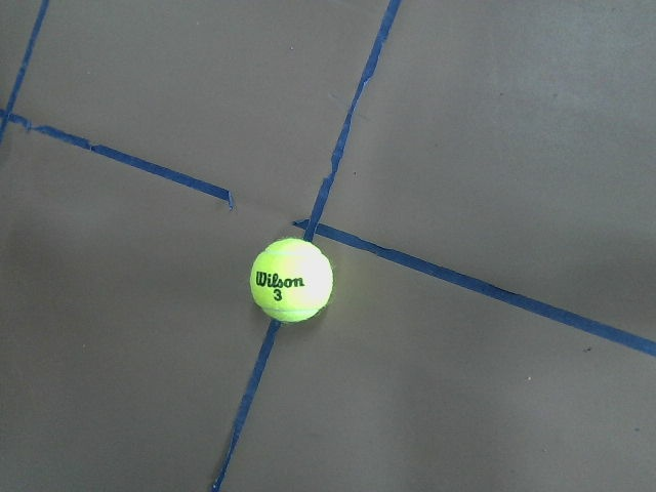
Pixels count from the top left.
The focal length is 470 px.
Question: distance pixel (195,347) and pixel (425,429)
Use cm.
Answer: My estimate is 22.4 centimetres.

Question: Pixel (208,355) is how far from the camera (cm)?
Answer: About 45.0 centimetres from the camera.

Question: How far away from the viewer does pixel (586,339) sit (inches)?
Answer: About 14.3 inches.

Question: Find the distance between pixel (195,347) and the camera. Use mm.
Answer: Approximately 455 millimetres.

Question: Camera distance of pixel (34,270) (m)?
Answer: It's about 0.515 metres away.

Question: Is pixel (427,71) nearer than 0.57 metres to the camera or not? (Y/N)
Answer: Y

